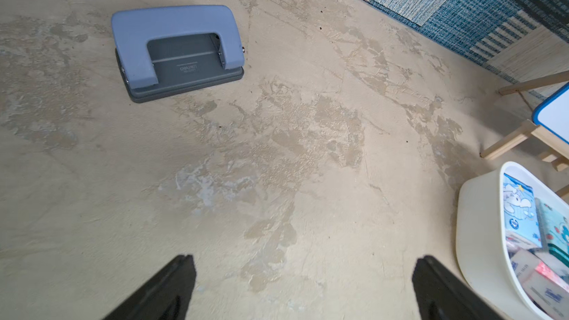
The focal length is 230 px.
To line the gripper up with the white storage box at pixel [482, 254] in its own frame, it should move 18.9 centimeters right and 13.3 centimeters down.
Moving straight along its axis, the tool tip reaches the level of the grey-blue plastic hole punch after 16.8 centimeters.
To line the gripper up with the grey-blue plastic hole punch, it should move 11.9 centimeters left and 5.5 centimeters up.
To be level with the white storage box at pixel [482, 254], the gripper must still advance 10.6 centimeters.
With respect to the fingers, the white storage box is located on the right.
